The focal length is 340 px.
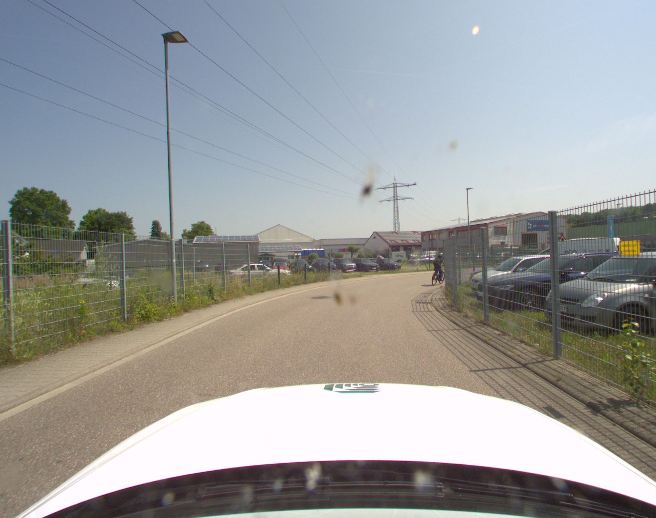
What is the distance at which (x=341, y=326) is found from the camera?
24.9ft

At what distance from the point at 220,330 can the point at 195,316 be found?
2.08m

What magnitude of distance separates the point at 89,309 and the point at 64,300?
808 millimetres

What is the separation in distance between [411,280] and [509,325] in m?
14.3

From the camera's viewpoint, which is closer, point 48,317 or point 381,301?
point 48,317

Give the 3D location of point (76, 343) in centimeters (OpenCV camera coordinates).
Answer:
(-444, 149, 631)

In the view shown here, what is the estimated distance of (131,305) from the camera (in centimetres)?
781

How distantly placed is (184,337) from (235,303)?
15.6 feet

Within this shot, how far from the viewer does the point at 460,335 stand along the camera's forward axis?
6.42m

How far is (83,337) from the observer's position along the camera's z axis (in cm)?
656

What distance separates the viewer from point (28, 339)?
5721mm

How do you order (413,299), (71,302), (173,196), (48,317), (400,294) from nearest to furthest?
(48,317)
(71,302)
(173,196)
(413,299)
(400,294)

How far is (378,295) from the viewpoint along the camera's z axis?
13387mm

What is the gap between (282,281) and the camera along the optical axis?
17.4m

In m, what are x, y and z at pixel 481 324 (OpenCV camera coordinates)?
(3.29, 1.39, 7.07)

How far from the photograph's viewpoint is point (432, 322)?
25.2ft

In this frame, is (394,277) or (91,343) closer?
(91,343)

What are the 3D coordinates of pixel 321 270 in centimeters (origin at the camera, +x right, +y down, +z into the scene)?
(-38, 80, 2392)

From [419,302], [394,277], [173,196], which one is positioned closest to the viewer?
[173,196]

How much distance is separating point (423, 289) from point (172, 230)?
10.9 metres

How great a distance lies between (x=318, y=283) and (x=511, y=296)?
13.6 m

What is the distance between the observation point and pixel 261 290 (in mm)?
14961

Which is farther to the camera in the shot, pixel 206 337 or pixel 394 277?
pixel 394 277
